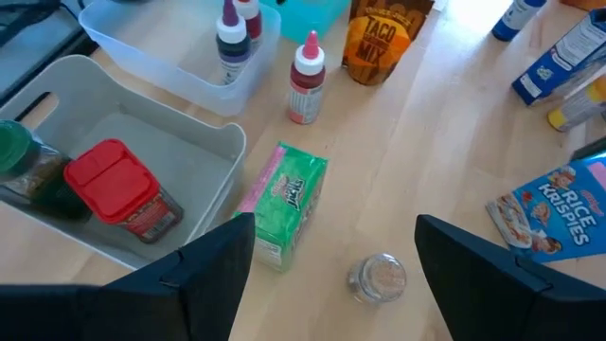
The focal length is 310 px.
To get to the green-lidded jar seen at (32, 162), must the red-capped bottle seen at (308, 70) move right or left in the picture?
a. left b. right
a. left
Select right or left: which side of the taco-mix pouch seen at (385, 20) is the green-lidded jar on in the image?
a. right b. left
b. left
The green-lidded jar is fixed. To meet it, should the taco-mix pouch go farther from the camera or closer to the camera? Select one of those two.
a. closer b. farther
a. closer
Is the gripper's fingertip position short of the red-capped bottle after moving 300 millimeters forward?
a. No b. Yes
a. No
